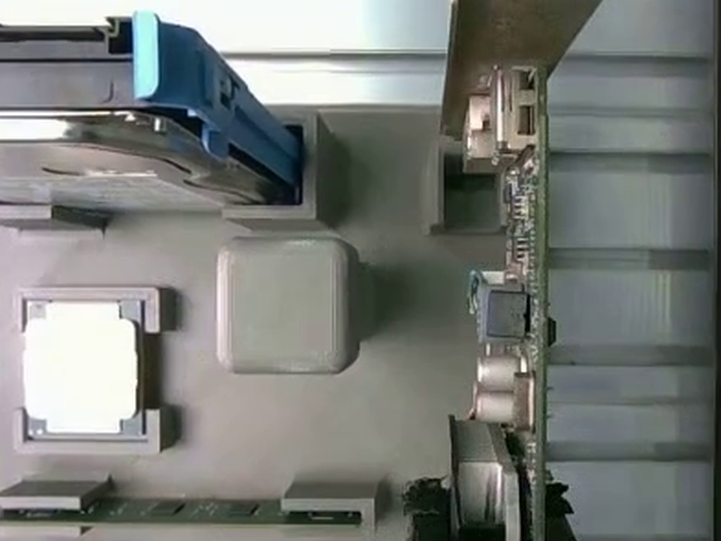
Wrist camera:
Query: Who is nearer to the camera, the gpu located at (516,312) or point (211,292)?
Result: gpu located at (516,312)
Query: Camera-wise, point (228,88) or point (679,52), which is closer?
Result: point (228,88)
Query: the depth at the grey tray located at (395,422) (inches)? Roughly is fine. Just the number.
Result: 11
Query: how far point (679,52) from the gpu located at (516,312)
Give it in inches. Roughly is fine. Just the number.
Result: 8
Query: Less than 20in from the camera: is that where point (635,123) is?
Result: Yes
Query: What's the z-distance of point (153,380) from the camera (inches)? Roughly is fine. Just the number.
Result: 12
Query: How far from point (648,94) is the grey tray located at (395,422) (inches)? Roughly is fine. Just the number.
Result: 7
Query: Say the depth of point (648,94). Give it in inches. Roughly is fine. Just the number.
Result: 11
